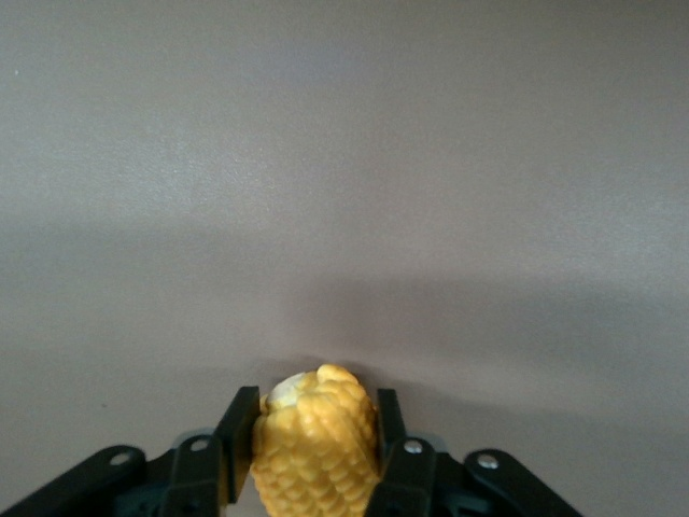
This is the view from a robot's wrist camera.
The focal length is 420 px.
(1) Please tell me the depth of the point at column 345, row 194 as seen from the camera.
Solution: 17.0cm
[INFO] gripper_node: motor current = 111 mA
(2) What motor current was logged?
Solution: 111 mA
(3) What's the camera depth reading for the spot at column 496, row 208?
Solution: 16.7cm
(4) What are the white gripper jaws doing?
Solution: The jaws are black; they're gripping something.
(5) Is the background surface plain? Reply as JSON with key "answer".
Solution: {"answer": "yes"}
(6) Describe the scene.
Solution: A black two-jawed gripper holds a yellow corn cob at the bottom of the view. Behind it is a plain greyish surface with soft shadows and a faint sheen. Nothing else stands out on the surface.
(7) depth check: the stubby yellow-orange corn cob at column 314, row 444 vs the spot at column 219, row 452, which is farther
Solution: the stubby yellow-orange corn cob at column 314, row 444
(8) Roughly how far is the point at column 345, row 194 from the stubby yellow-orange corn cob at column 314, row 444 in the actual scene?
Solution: 9.4cm
